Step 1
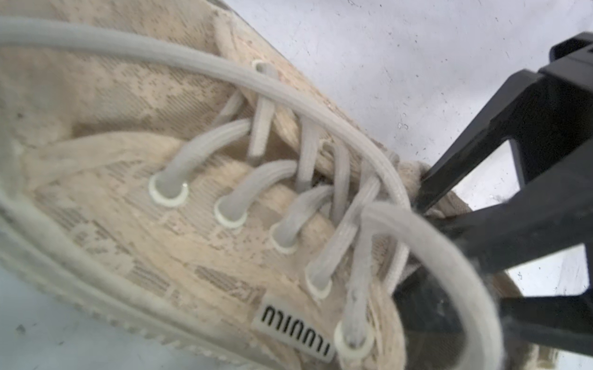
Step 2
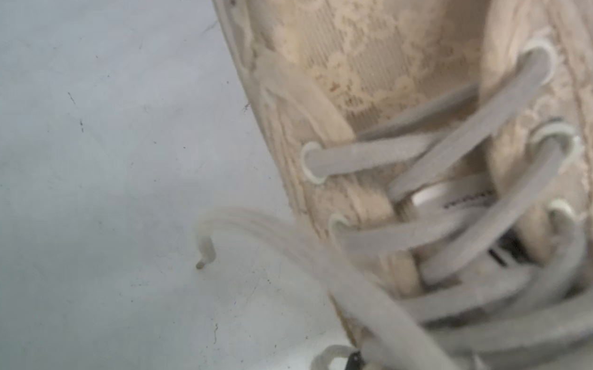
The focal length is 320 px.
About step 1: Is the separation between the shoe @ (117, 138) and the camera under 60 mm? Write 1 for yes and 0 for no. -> 0
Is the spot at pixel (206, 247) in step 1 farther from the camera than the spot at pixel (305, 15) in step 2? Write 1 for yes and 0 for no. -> 1
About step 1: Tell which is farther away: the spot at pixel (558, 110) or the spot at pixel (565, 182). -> spot at pixel (558, 110)
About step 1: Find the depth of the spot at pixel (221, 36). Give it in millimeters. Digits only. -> 110
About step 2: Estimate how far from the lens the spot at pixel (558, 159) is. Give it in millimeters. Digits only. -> 48
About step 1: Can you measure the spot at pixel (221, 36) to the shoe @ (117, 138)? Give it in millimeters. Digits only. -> 46
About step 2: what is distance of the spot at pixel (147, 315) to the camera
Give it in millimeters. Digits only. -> 156
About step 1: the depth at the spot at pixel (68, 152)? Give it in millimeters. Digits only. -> 85
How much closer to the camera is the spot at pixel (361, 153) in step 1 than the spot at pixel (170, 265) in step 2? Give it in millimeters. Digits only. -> 69
